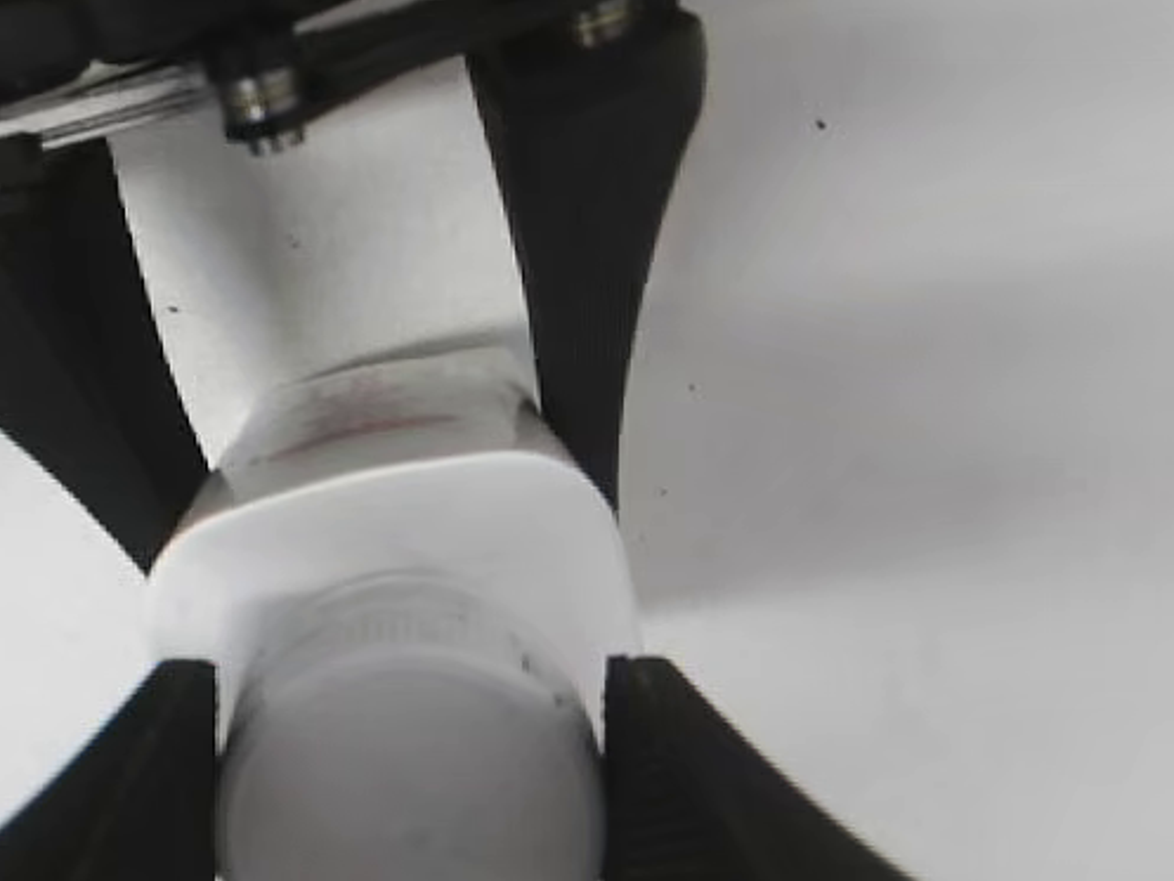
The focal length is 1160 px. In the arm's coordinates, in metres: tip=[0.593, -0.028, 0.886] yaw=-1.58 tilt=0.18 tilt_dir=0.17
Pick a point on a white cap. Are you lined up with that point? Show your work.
White cap: at (409, 839)
Spot straight below the gripper: (415, 748)
Error right in the image ≈ -0.001 m
Error up in the image ≈ -0.004 m
Image right, in the arm's axes = (cos(yaw), sin(yaw)) = (cos(-1.58), sin(-1.58)) = (-0.009, -1.000)
Image up, in the arm's axes = (-sin(yaw), cos(yaw)) = (1.000, -0.009)
Move = error right × image right + error up × image up = -0.001 × (-0.009, -1.000) + (-0.004) × (1.000, -0.009) = (-0.004, 0.001) m
Goal = tip + move = (0.593, -0.028) + (-0.004, 0.001) = (0.589, -0.027) m
Distance to move = √((-0.004)² + 0.001²) = 0.004 m
Lined up (within 0.02 m)? 0.004 < 0.02, so yes
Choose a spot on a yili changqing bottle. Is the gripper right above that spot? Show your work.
Yili changqing bottle: at (400, 532)
Spot straight below the gripper: (415, 748)
Error right in the image ≈ -0.002 m
Error up in the image ≈ 0.019 m
Image right, in the arm's axes = (cos(yaw), sin(yaw)) = (cos(-1.58), sin(-1.58)) = (-0.009, -1.000)
Image up, in the arm's axes = (-sin(yaw), cos(yaw)) = (1.000, -0.009)
Move = error right × image right + error up × image up = -0.002 × (-0.009, -1.000) + 0.019 × (1.000, -0.009) = (0.019, 0.002) m
Goal = tip + move = (0.593, -0.028) + (0.019, 0.002) = (0.612, -0.026) m
Distance to move = √(0.019² + 0.002²) = 0.019 m
Lined up (within 0.02 m)? 0.019 < 0.02, so yes
